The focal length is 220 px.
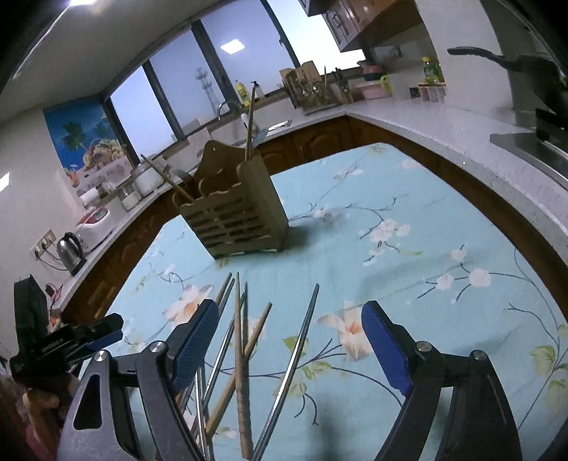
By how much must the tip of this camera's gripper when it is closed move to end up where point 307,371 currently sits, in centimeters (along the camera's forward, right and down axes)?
(2.9, 1.5, 7.1)

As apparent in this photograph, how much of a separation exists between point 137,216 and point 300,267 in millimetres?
1302

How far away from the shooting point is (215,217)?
29.8 cm

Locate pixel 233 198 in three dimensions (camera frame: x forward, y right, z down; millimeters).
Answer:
(267, -69, -57)

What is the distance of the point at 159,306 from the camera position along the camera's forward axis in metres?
0.313

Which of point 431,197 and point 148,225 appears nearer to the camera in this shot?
point 431,197

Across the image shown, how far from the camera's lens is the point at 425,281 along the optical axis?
174mm

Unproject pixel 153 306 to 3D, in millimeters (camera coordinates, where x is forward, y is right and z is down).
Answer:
(320, -236, 112)

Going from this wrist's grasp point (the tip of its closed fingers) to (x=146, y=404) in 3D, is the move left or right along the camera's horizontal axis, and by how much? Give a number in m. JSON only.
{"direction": "left", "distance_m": 0.042}

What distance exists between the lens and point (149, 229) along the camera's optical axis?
1.206 m

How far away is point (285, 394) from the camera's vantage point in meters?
0.147

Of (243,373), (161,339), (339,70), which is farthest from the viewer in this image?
(339,70)

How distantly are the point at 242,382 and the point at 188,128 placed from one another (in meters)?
2.013

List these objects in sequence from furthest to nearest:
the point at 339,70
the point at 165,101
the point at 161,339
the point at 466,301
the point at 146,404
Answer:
the point at 165,101, the point at 339,70, the point at 161,339, the point at 466,301, the point at 146,404

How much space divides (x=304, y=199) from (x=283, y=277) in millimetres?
191

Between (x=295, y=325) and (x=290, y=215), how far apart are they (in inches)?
8.49

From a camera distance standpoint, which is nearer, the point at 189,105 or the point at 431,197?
the point at 431,197

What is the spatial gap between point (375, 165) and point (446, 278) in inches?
12.23

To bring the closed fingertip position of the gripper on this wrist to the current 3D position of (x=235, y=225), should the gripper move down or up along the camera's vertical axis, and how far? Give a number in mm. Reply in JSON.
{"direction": "up", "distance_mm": 60}

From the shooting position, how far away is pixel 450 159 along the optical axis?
0.866 ft

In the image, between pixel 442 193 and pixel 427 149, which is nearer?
pixel 442 193

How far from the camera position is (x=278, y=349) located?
0.186 metres

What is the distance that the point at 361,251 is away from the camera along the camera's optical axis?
9.52 inches

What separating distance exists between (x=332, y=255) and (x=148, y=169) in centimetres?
181.5

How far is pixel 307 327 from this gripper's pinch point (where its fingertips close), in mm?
79

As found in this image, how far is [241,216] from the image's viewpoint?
0.933 ft

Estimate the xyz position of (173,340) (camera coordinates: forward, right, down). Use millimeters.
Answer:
(72, -46, 39)
